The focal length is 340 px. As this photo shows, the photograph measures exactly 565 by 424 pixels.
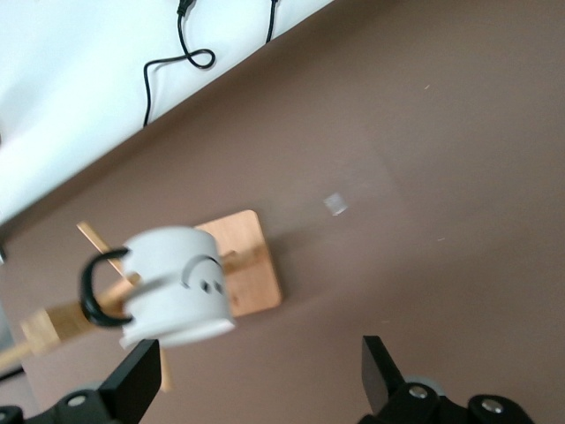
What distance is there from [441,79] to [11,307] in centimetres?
87.3

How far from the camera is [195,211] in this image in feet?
1.905

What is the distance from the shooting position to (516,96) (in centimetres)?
47.1

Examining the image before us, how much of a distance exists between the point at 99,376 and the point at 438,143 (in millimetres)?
701

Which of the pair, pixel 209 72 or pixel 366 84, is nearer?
pixel 366 84

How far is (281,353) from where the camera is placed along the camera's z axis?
54.3 cm

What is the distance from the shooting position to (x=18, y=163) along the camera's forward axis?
669 mm

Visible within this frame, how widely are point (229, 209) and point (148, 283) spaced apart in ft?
1.018

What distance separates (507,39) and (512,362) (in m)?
0.449

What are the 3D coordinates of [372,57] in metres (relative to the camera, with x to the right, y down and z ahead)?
(0.132, -0.240, 0.517)

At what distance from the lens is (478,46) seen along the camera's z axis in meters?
0.483

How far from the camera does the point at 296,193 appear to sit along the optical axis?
0.541 m

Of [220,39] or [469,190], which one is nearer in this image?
[469,190]

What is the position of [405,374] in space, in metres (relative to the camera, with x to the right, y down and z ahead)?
(0.177, 0.232, 0.498)

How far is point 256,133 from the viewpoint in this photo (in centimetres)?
55.8

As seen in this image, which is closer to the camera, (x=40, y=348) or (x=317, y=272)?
(x=40, y=348)

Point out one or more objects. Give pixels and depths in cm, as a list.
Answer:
- cup (171, 287): 26.1 cm

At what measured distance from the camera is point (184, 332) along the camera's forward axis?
28.9cm
